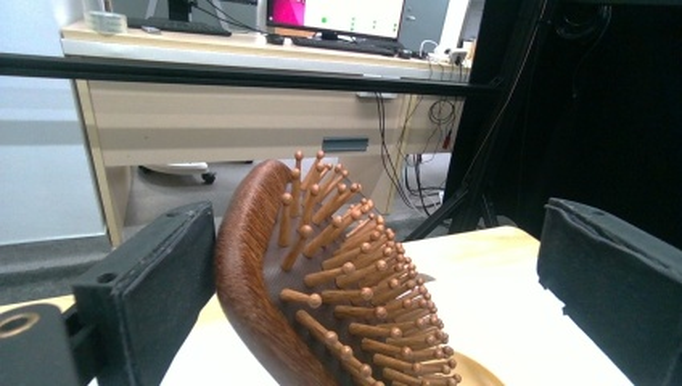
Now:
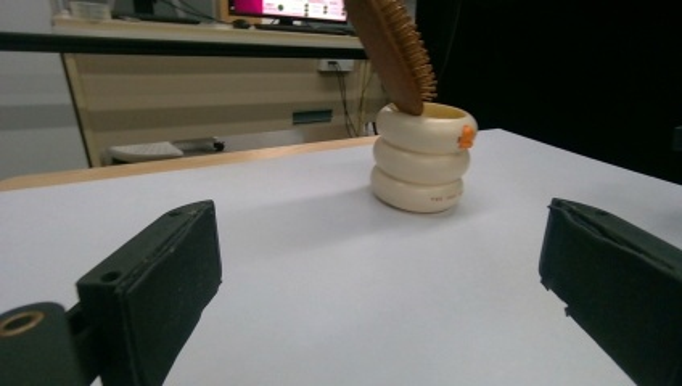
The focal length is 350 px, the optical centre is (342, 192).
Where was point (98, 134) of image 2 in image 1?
[107, 152]
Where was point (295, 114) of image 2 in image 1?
[325, 142]
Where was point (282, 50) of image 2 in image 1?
[308, 80]
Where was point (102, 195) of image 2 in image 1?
out of view
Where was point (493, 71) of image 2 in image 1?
[567, 115]
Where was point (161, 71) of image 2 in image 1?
[179, 89]
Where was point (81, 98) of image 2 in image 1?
[90, 116]
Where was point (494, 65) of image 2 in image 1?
[570, 107]
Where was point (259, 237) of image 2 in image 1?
out of view
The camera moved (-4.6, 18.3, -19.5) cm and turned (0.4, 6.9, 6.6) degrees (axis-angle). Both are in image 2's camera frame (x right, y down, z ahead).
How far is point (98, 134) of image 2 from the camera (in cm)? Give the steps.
In image 1: (107, 152)
Lens distortion: small
With the camera's turn undone = (107, 152) rotated by (-0.4, -6.9, -6.6) degrees = (37, 183)
Disparity in x = 37 - 98 = -61 px
Pixels from centre = 37 - 342 = -305 px
Depth = (focal length × move right - pixels from centre × move ahead) / disparity = (350 × (-4.6) - (-305) × (-19.5)) / (-61) = (-1610 - 5947.5) / (-61) = -7557.5 / (-61) = 123.9 cm
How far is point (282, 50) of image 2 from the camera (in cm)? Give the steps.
In image 1: (308, 80)
Lens distortion: small
With the camera's turn undone = (308, 80) rotated by (-0.4, -6.9, -6.6) degrees = (252, 88)
Disparity in y = 88 - 50 = 38 px
Pixels from centre = 88 - 192 = -104 px
Depth = (focal length × move down - pixels from centre × move ahead) / disparity = (350 × 18.3 - (-104) × (-19.5)) / 38 = (6405 - 2028) / 38 = 4377 / 38 = 115.2 cm
